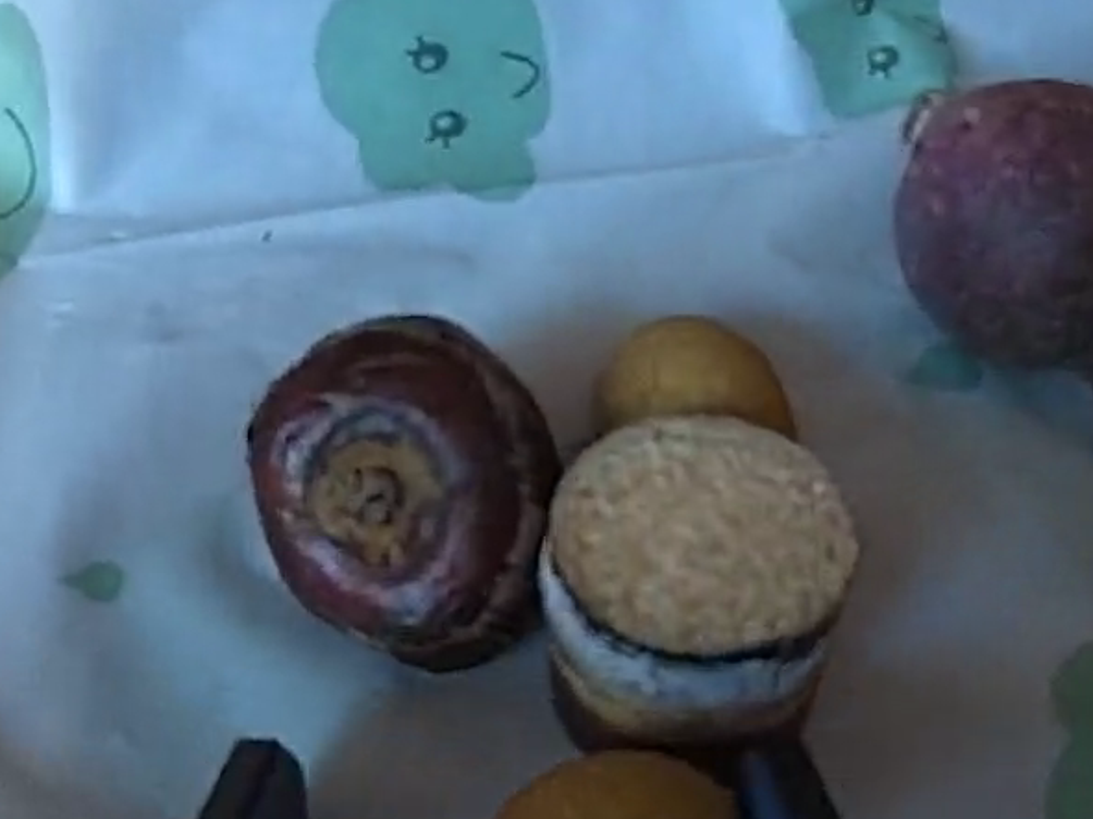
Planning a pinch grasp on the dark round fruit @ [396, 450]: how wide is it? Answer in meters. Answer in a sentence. The breadth of the dark round fruit @ [396, 450] is about 0.036 meters.
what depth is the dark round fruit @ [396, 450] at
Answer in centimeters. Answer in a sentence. Along the camera's viewing axis, the dark round fruit @ [396, 450] is 13.1 centimeters out.
